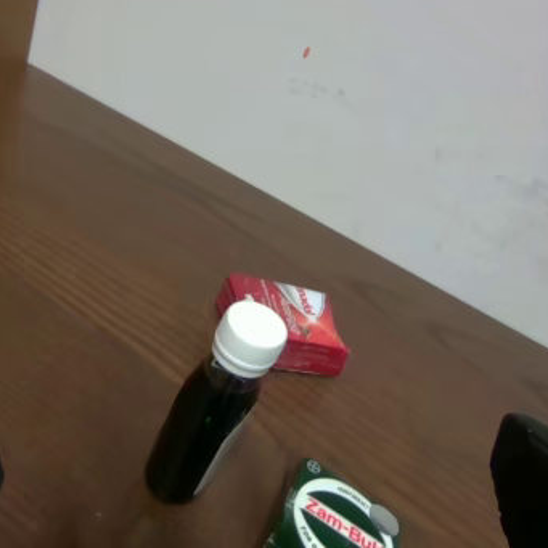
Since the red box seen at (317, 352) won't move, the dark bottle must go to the right in the image to meet it.
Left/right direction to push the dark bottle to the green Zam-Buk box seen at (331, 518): right.
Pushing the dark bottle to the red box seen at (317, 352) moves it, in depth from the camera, farther
